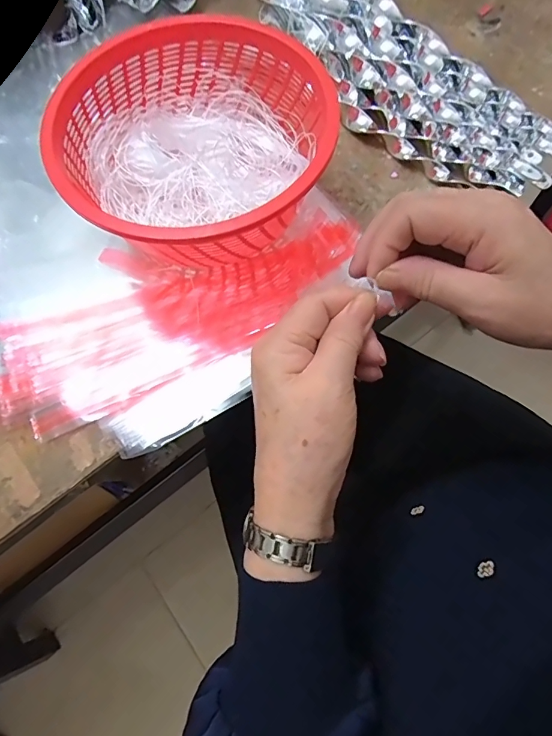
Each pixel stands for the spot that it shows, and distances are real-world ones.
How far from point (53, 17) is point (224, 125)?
27.7 cm

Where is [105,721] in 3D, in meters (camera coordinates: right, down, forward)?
(-0.392, 0.813, 0.998)

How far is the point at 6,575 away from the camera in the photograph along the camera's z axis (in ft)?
2.577

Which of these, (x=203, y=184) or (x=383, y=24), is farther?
(x=383, y=24)

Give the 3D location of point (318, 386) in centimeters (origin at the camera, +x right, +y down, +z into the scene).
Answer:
(2.1, 0.9, 21.2)

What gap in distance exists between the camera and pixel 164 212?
1.017 ft

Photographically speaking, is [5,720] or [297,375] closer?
[297,375]

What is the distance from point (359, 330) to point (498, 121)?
0.831 ft

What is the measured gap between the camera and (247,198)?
0.996 feet

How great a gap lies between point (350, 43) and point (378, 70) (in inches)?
1.66

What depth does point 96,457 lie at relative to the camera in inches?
11.38

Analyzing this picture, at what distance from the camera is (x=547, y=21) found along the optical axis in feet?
1.324

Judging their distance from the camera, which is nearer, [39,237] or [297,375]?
[297,375]

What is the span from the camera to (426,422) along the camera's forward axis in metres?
0.390

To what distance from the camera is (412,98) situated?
1.153 feet

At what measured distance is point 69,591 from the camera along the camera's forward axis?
1.131m

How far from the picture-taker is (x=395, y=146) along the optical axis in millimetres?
356

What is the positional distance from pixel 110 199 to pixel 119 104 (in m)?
0.075

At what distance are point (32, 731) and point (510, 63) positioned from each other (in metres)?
1.321

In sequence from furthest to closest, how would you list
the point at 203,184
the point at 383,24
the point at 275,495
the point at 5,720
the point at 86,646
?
1. the point at 86,646
2. the point at 5,720
3. the point at 383,24
4. the point at 203,184
5. the point at 275,495

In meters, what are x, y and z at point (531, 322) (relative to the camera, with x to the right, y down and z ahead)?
(0.124, -0.022, 0.210)

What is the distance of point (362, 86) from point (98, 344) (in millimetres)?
305

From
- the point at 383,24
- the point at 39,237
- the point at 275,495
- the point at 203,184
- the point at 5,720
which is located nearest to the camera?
the point at 275,495
